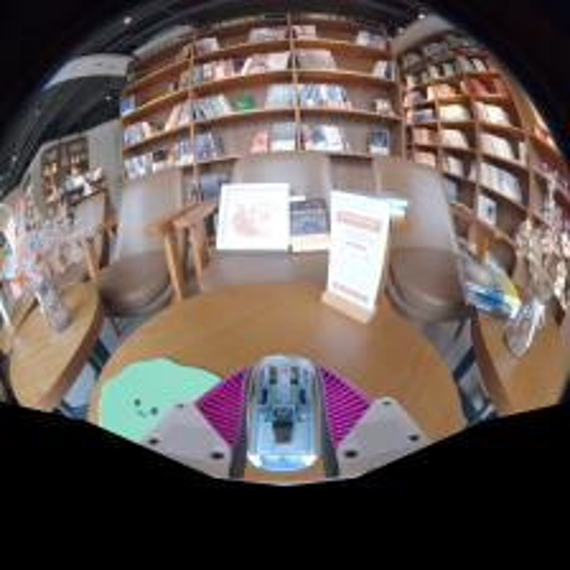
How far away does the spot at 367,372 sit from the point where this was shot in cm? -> Roughly 30 cm.
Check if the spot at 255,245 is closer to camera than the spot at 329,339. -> No.
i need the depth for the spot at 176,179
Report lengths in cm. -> Roughly 92 cm.
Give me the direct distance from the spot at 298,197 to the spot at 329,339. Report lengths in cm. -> Roughly 72 cm.
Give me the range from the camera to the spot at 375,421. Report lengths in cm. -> Roughly 8 cm.
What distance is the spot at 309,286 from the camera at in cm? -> Roughly 50 cm.
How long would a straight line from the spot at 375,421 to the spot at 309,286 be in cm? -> Roughly 42 cm.
